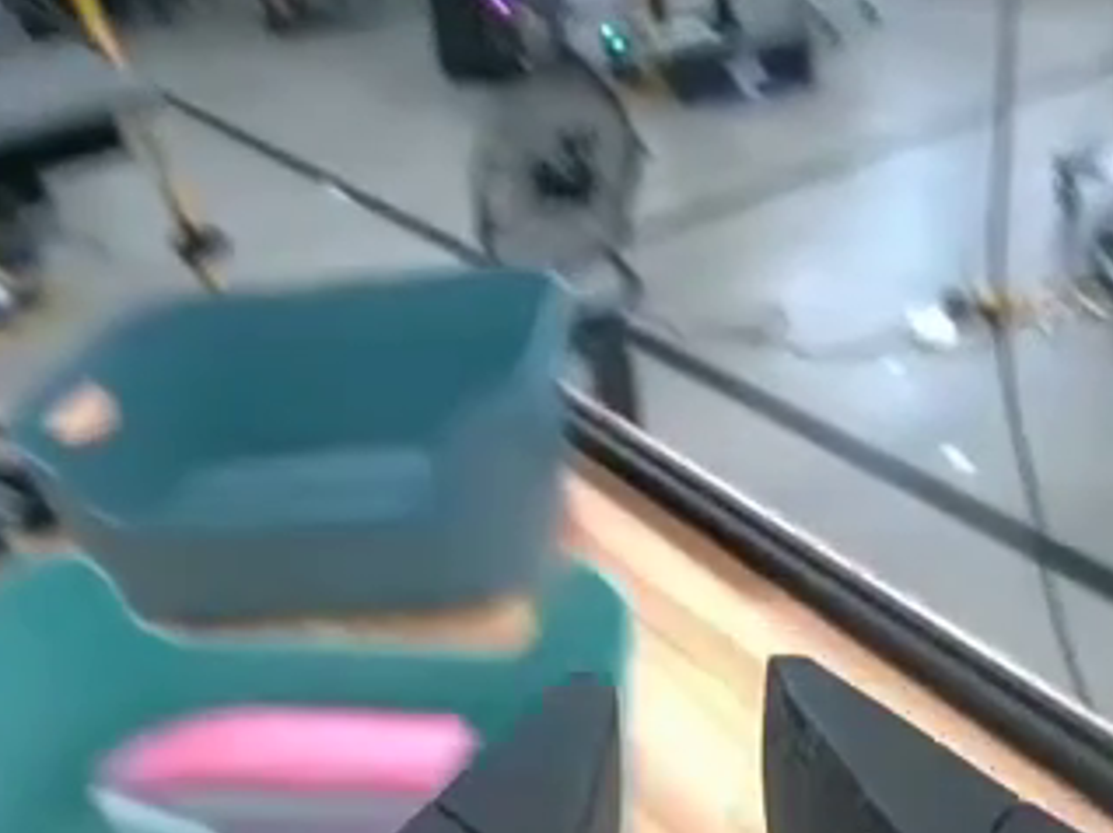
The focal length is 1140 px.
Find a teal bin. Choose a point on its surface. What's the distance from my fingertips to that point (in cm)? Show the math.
Where the fingertips would meet: pixel (698, 705), depth ≈ 10.9 cm
Teal bin: pixel (313, 481), depth ≈ 69.8 cm
Forward = object depth − fingertip depth = 69.8 − 10.9 = 58.9 cm
Right of the fingertips ≈ -17.9 cm
Down from the fingertips ≈ -3.7 cm
Total distance = √(forward² + right² + down²) = √(58.9² + (-17.9)² + (-3.7)²) = 61.7 cm
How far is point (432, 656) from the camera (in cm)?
43.2
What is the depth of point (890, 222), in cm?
310.1
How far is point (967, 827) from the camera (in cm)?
7.1
